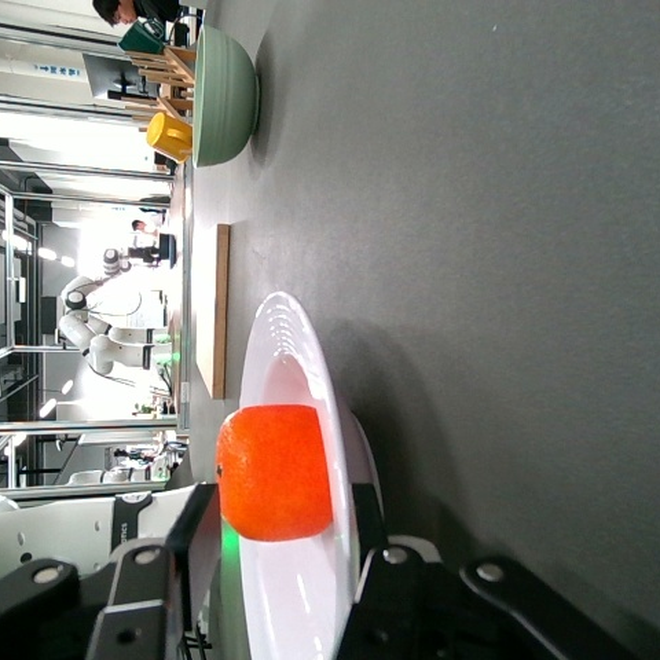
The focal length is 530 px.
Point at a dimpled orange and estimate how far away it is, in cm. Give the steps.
Position in the image: (272, 481)
Edge pixels: (264, 406), (280, 539)
Size in the image = sqrt((280 - 264)**2 + (539 - 406)**2) = 134 px
True size ~ 5.4 cm
Distance from the camera = focal length * true size / size in the image = 530 * 5.4 / 134 = 21.4 cm
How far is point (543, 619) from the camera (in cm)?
9.3
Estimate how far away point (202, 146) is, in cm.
50.1
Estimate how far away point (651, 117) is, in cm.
10.5
